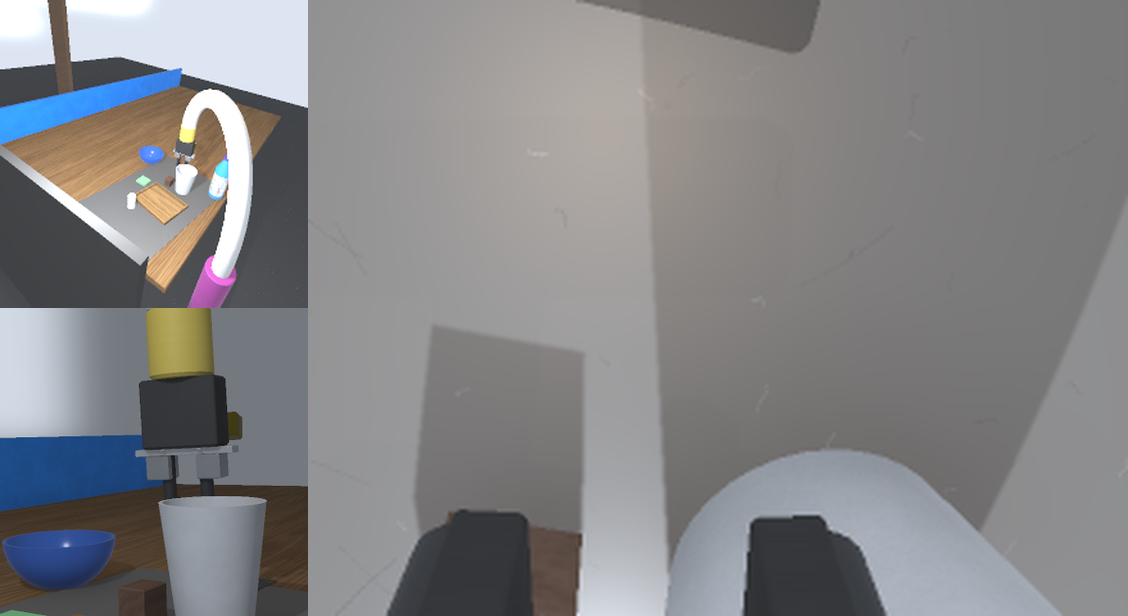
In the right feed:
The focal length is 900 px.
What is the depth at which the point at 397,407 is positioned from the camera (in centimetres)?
15.8

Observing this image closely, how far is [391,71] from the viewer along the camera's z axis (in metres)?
0.14

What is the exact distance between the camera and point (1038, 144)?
0.16 m

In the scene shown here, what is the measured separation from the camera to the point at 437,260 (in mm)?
151

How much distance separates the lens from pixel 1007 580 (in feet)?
0.40

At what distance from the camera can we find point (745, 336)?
0.16 metres

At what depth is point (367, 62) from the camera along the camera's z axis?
0.14 metres

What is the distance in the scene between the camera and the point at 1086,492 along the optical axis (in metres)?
0.18
